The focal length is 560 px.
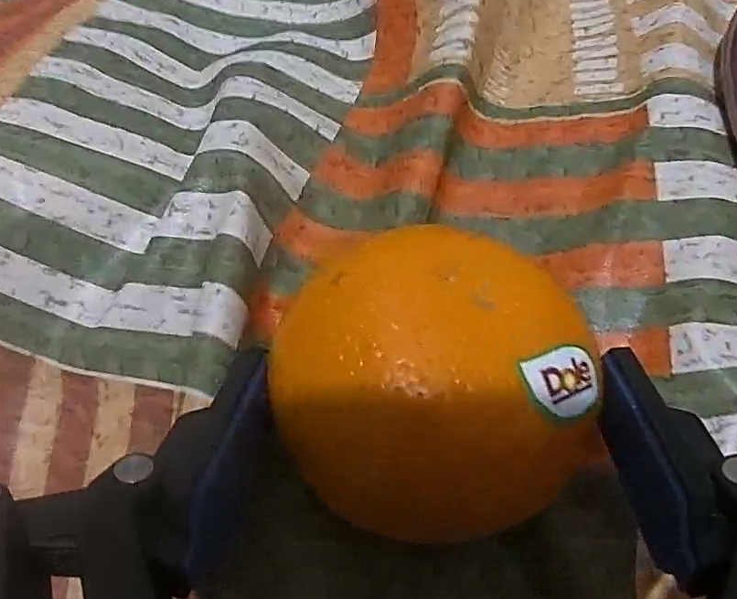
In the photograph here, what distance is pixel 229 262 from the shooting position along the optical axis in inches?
4.90

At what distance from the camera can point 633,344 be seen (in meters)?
0.127

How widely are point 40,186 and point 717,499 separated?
0.172 m

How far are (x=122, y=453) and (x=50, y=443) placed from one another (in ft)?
0.077

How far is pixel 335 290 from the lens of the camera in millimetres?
99

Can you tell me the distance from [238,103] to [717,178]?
13.9 centimetres

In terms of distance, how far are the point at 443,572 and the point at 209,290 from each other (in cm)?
7.9

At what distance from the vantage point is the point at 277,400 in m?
0.102

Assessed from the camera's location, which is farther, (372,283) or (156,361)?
(156,361)

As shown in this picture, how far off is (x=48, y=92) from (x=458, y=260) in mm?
145

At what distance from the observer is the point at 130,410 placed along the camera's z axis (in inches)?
5.13

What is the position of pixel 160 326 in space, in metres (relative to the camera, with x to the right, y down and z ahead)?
(-0.049, 0.008, 0.127)

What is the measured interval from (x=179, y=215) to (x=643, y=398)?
0.357 ft

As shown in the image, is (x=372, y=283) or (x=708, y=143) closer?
(x=372, y=283)

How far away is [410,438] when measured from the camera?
8.7 centimetres

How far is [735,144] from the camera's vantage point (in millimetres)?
138

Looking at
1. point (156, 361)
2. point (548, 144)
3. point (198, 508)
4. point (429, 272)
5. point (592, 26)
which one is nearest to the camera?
point (198, 508)

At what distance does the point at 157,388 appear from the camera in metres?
0.129

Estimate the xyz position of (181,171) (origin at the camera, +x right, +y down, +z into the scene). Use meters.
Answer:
(-0.054, -0.035, 0.151)

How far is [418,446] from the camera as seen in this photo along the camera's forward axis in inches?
3.44

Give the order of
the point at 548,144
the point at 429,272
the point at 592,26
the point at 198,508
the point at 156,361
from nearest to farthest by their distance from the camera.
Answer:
the point at 198,508
the point at 429,272
the point at 156,361
the point at 548,144
the point at 592,26

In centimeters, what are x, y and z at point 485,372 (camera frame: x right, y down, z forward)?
(1.8, 1.2, 8.7)

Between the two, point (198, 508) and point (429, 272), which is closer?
point (198, 508)
